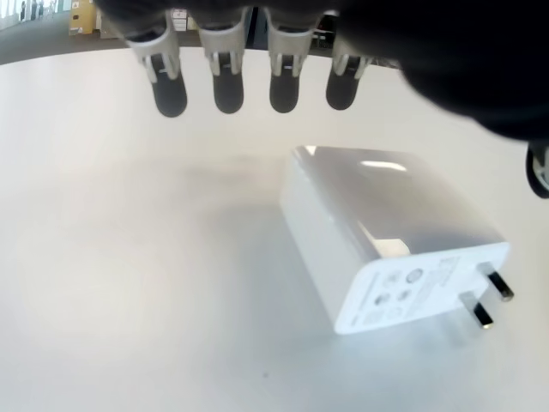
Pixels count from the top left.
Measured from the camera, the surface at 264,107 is 0.257 m away.
